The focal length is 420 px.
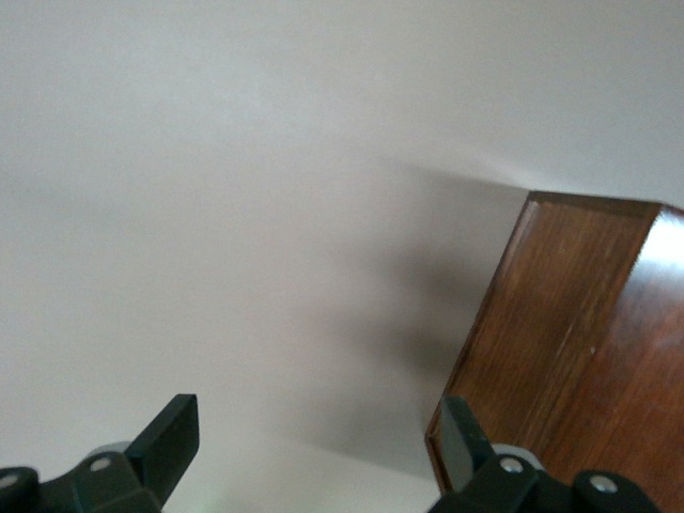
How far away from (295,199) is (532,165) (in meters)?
0.281

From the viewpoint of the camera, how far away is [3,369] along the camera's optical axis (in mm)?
530

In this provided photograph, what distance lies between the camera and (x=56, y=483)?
4.23 inches

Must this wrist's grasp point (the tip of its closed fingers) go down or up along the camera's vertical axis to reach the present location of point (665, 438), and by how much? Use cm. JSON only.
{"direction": "down", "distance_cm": 7.5}

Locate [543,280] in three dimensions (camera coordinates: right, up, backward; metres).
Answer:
(0.191, -0.019, -0.398)

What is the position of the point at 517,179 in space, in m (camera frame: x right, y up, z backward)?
(0.203, 0.097, -0.485)

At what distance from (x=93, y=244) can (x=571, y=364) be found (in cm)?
52.3

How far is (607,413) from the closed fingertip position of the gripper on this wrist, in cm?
26.2

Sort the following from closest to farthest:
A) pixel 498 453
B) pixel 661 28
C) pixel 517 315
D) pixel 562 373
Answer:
pixel 498 453 < pixel 562 373 < pixel 517 315 < pixel 661 28

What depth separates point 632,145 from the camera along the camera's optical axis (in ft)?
1.569

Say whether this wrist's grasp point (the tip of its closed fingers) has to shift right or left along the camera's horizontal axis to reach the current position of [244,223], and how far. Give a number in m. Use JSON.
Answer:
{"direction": "left", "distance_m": 0.111}

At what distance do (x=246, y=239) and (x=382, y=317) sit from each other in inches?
7.57

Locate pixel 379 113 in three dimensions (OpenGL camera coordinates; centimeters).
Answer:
(3.9, 16.8, -47.1)

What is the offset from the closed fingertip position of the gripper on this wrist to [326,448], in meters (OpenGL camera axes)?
(-0.015, -0.190, -0.392)

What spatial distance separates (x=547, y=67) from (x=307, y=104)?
0.897 feet

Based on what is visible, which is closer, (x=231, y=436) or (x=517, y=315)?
(x=517, y=315)

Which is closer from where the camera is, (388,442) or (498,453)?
(498,453)

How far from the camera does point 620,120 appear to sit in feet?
1.550

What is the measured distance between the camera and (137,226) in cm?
49.5

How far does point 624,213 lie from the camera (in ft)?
1.042

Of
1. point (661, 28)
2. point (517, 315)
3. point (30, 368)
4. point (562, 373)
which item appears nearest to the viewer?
point (562, 373)

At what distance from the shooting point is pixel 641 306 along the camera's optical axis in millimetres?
295

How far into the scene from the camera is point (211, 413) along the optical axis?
0.545m

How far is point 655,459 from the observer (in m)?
0.321

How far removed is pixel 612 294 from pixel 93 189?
538 millimetres

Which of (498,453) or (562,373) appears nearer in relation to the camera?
(498,453)

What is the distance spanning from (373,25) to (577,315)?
14.25 inches
